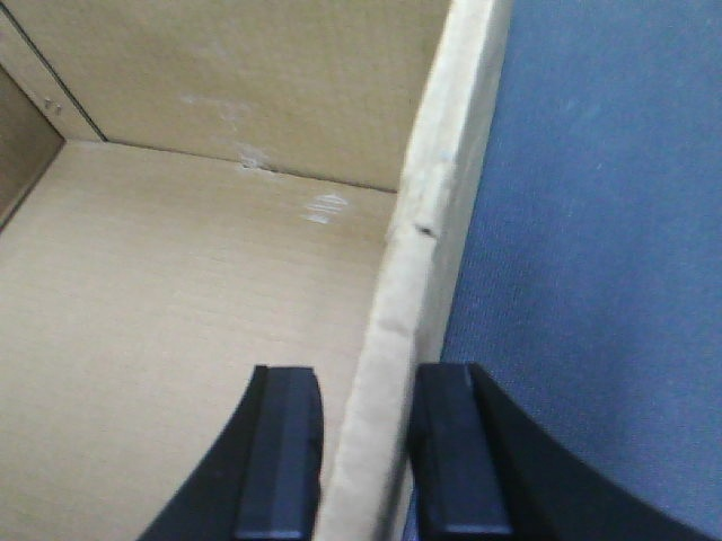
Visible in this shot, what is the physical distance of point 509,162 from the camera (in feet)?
1.248

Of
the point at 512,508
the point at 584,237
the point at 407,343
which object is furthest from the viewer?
the point at 584,237

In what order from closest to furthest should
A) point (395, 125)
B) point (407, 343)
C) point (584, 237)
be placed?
point (407, 343) → point (395, 125) → point (584, 237)

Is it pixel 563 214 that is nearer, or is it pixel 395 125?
pixel 395 125

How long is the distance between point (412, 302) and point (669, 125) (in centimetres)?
36.6

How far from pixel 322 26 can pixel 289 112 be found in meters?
0.069

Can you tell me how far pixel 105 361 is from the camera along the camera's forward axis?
0.309m

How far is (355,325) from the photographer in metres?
0.296

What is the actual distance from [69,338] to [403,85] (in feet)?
0.760

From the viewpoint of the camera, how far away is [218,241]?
339mm

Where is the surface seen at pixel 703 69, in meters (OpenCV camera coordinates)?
(0.245, -0.130, 0.401)

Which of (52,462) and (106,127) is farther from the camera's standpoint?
(106,127)

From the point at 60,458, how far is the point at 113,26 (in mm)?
220

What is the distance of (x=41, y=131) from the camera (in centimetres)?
37.2

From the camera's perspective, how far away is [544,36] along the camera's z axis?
0.430 m

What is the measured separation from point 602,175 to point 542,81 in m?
0.087

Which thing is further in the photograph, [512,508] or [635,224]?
[635,224]

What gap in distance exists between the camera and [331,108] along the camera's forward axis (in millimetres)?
284

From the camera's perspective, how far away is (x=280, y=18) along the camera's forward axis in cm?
23.7

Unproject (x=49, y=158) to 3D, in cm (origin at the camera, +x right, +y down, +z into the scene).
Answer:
(-21.2, -6.3, 38.2)

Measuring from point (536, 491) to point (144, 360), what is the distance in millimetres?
278

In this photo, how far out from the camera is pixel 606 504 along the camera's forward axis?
0.215 feet

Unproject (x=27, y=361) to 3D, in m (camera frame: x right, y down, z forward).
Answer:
(-0.186, 0.062, 0.313)
